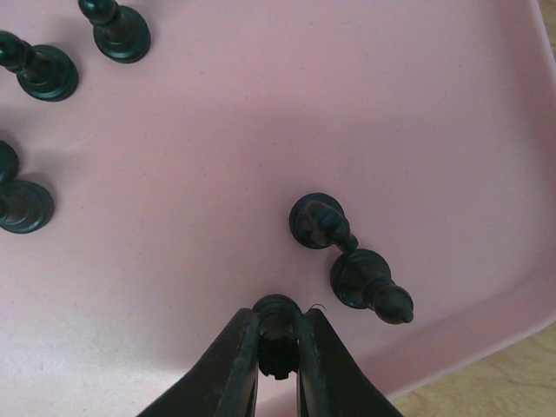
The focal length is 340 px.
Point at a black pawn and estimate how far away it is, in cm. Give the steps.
Pixel: (120, 30)
Endpoints: (93, 36), (141, 15)
Size in pixels = √((141 - 93)² + (36 - 15)²) = 52 px
Physical size ≈ 1.5 cm
Distance from the camera = focal length × physical size / size in pixels = 340 × 1.5 / 52 = 9.8 cm
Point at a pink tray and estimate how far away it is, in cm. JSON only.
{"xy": [408, 110], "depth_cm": 11.2}
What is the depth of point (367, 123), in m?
0.111
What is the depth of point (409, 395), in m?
0.122
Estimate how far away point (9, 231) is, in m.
0.096
